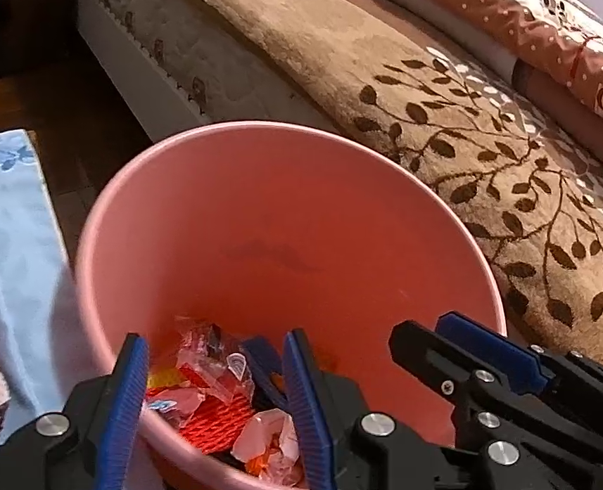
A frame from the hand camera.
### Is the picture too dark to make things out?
No, the lighting is dim in places but the main objects are clearly visible.

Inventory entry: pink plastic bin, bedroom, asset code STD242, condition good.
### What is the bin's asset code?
STD242

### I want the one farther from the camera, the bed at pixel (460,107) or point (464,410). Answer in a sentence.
Comparing how far the bed at pixel (460,107) and point (464,410) are from the camera, the farther is the bed at pixel (460,107).

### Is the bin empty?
No, there are wrappers and other bits at the bottom.

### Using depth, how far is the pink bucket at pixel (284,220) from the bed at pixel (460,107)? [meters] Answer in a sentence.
A string stretched from the pink bucket at pixel (284,220) to the bed at pixel (460,107) would measure 0.223 m.

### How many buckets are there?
One

